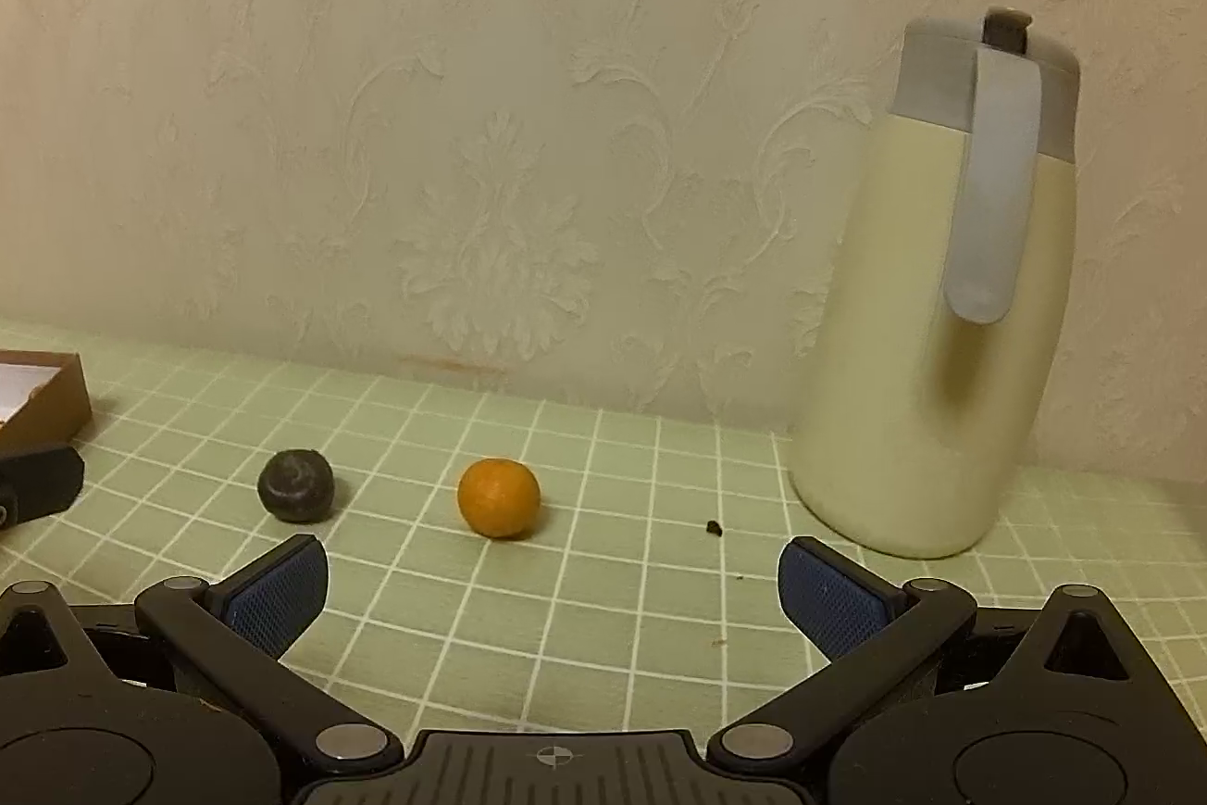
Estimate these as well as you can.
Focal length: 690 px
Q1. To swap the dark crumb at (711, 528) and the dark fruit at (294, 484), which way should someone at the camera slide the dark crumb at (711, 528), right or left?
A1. Left

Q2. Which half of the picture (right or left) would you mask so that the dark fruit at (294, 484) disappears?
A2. Left

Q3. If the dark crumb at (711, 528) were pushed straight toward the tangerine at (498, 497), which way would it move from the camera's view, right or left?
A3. Left

